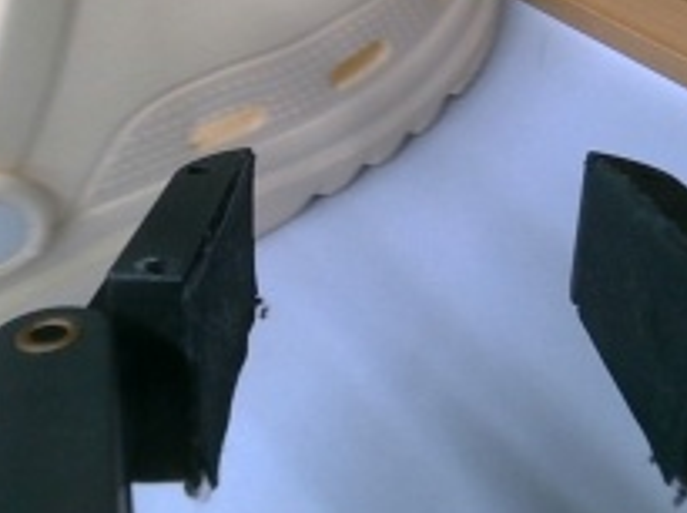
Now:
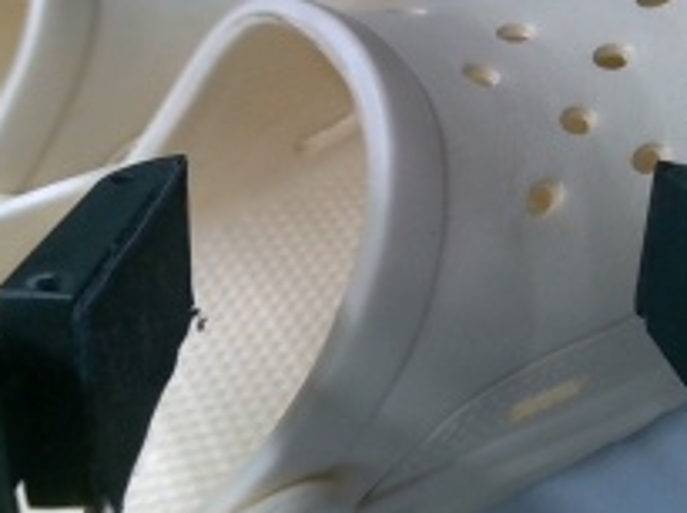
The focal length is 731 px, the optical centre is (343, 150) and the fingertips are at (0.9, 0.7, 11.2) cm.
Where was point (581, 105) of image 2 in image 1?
out of view
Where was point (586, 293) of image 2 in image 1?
[236, 23]
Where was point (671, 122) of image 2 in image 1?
out of view
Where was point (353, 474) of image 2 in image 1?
[41, 174]
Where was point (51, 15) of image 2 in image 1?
out of view
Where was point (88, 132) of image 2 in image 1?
out of view
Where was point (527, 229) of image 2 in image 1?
out of view
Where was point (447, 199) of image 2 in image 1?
out of view
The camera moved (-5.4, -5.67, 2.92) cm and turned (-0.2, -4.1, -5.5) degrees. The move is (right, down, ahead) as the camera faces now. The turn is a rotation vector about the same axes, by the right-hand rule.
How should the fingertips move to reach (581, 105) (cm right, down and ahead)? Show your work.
In image 1: out of view, so can't triangulate
Depth by eye ≈ 14.5 cm
Right of the camera = (x - centre x) * depth / focal length = (581 - 343) * 14.5 / 731 = 4.7 cm
Down from the camera = (y - centre y) * depth / focal length = (105 - 150) * 14.5 / 731 = -0.9 cm
Offset = (right, down, depth) - fingertips = (4.7, -0.9, 14.5) - (0.9, 0.7, 11.2) = (3.8, -1.6, 3.3) cm
If I closed now, would that point be between the fingertips? no
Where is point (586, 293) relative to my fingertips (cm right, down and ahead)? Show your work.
In image 1: (236, 23)
Lens distortion: small
With the camera's turn undone = (236, 23) rotated by (0.2, 4.1, 5.5) degrees = (301, 14)
Disparity in x = 301 - 586 = -285 px
Pixels from centre = 301 - 343 = -42 px
Depth = (focal length * move right - pixels from centre * move ahead) / disparity = (731 * (-5.4) - (-42) * 2.92) / (-285) = (-3947.4 - (-122.64)) / (-285) = -3824.76 / (-285) = 13.4 cm
Right of the camera = (x - centre x) * depth / focal length = (586 - 343) * 13.4 / 731 = 4.5 cm
Down from the camera = (y - centre y) * depth / focal length = (293 - 150) * 13.4 / 731 = 2.6 cm
Offset = (right, down, depth) - fingertips = (4.5, 2.6, 13.4) - (0.9, 0.7, 11.2) = (3.6, 1.9, 2.2) cm
If I closed now, would that point be between the fingertips? no
